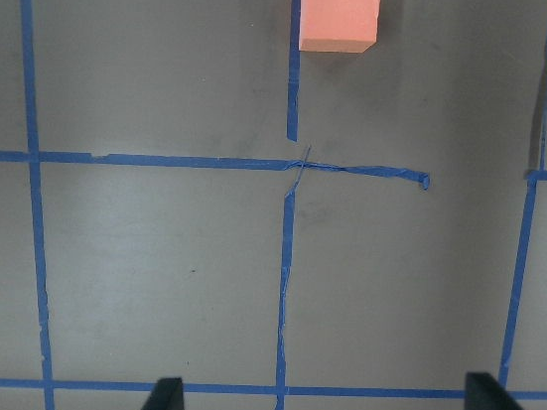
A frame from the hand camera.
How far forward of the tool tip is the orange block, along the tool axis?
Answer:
22.1 centimeters.
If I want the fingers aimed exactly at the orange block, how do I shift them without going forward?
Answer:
Right: 2.7 centimeters, then up: 20.0 centimeters.
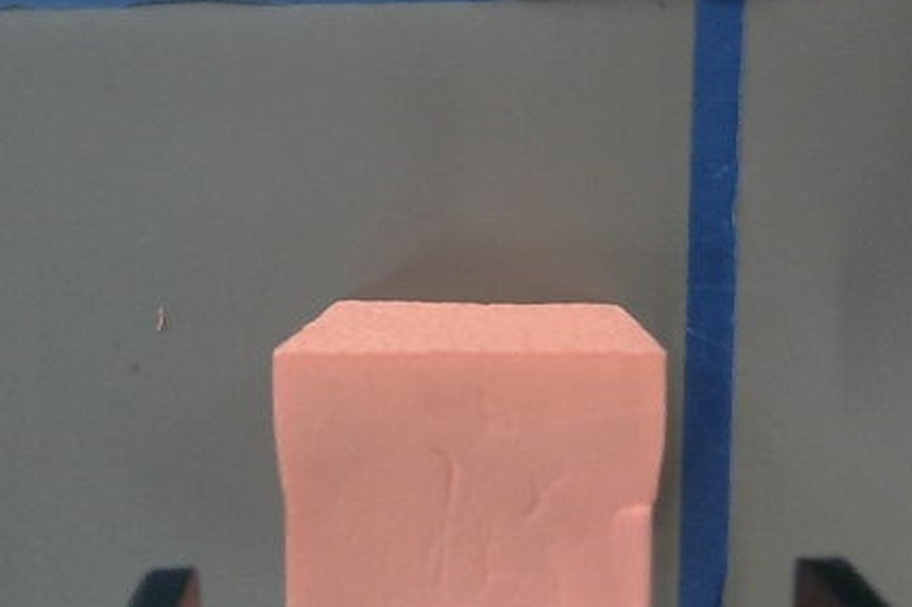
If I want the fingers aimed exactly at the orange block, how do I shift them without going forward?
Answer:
Left: 0.4 centimeters, then up: 2.6 centimeters.
